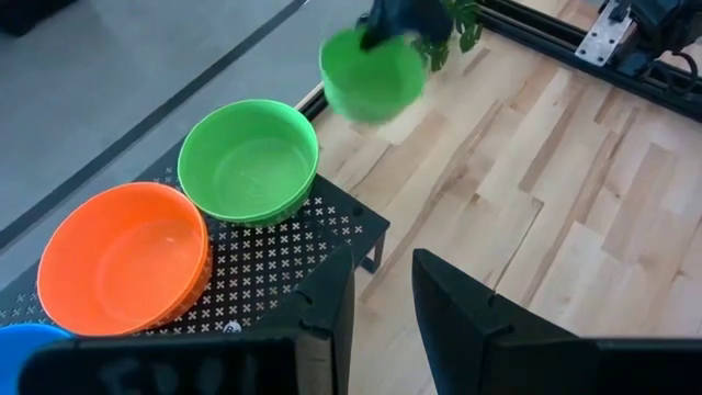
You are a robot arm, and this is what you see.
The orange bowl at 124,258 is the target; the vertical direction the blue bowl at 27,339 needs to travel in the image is up.
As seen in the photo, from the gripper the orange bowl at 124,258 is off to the left.
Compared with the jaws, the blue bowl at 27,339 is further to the left in the image.
